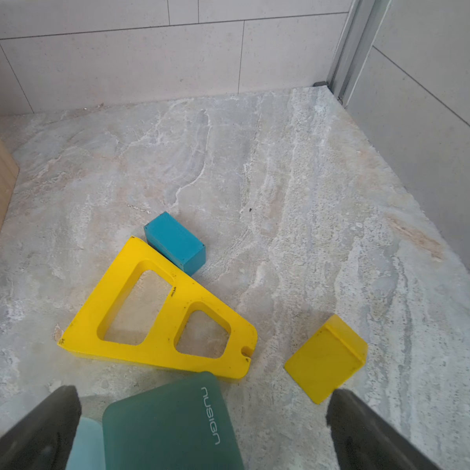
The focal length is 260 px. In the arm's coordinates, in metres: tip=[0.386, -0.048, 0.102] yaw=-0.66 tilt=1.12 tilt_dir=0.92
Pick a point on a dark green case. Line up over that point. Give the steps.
Dark green case: pixel (170, 422)
Going straight down, the gripper lands at: (207, 422)
Error right in the image ~ -0.020 m
Error up in the image ~ 0.000 m
Image right, in the arm's axes = (cos(yaw), sin(yaw)) = (cos(-0.66), sin(-0.66)) = (0.790, -0.613)
Image up, in the arm's axes = (-sin(yaw), cos(yaw)) = (0.613, 0.790)
Move = error right * image right + error up * image up = -0.020 * (0.790, -0.613) + 0.000 * (0.613, 0.790) = (-0.016, 0.012) m
New position = tip + move = (0.386, -0.048) + (-0.016, 0.012) = (0.370, -0.036) m
Length of the move = sqrt((-0.016)**2 + 0.012**2) = 0.02000 m
Lined up before the move (within 0.02 m)? 0.02000 >= 0.02, so no
